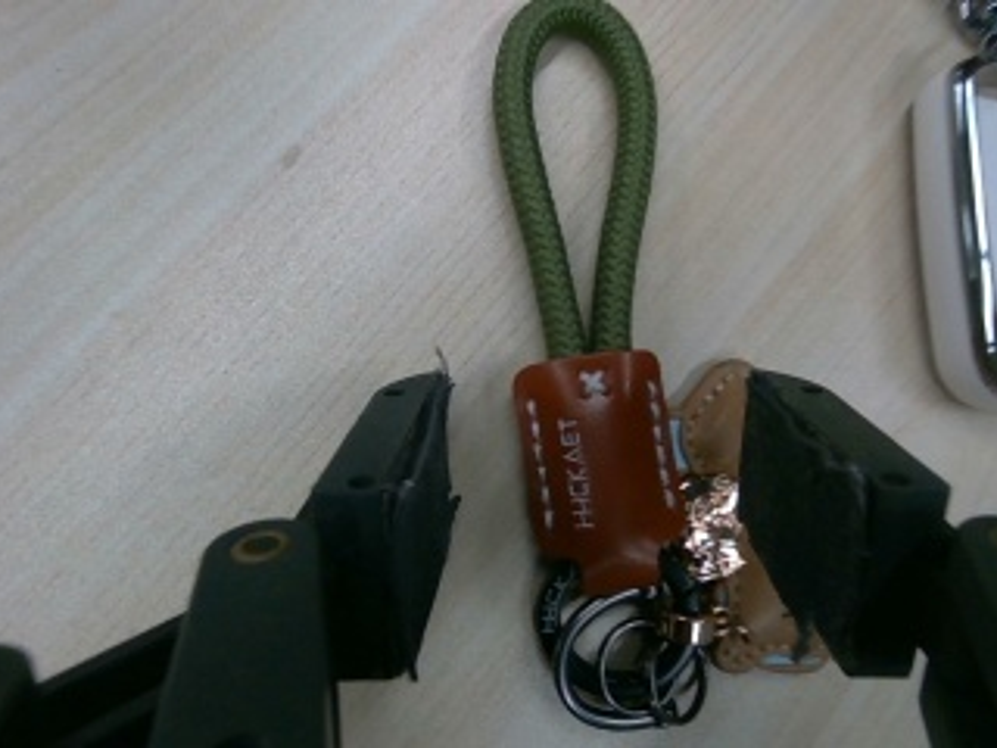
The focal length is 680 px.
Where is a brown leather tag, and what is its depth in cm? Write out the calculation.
Pixel: (596, 459)
Edges: (578, 358), (623, 587)
Span in the image = √((623 − 578)² + (587 − 358)²) = 233 px
Physical span ≈ 3.9 cm
Depth = focal length × physical span / span in the image = 680 × 3.9 / 233 = 11.4 cm
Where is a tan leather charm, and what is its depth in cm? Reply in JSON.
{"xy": [715, 422], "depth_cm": 12.4}
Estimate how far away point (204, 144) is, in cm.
11.4
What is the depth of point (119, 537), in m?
0.108
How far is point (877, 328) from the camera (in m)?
0.136
